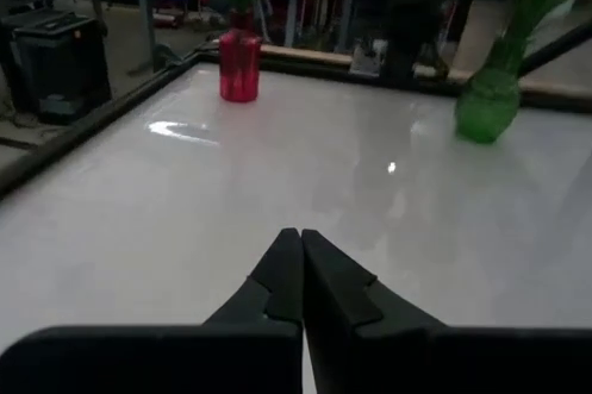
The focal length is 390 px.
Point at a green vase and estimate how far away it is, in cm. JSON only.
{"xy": [490, 98], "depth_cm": 49.4}
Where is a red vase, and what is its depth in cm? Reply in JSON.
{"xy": [238, 42], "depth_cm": 53.8}
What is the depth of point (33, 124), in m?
2.293
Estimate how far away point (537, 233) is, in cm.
36.7
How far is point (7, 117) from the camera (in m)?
2.358
